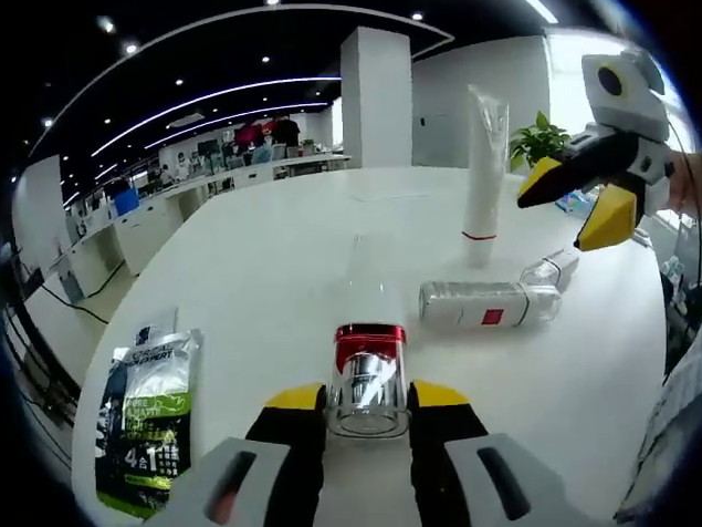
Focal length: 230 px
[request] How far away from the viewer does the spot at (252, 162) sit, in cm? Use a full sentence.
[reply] The range from the camera to the spot at (252, 162) is 300.7 centimeters.
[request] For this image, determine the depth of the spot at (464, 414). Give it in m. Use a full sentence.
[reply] The depth of the spot at (464, 414) is 0.067 meters.
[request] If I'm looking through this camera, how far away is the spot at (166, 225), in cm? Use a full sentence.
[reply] The distance from the camera to the spot at (166, 225) is 178.5 centimeters.
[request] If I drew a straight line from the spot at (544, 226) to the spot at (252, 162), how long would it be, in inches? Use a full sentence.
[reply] The spot at (544, 226) and the spot at (252, 162) are 139.3 inches apart.
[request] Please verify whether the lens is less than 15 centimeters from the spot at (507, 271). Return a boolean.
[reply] false
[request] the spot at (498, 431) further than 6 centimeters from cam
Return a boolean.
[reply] true
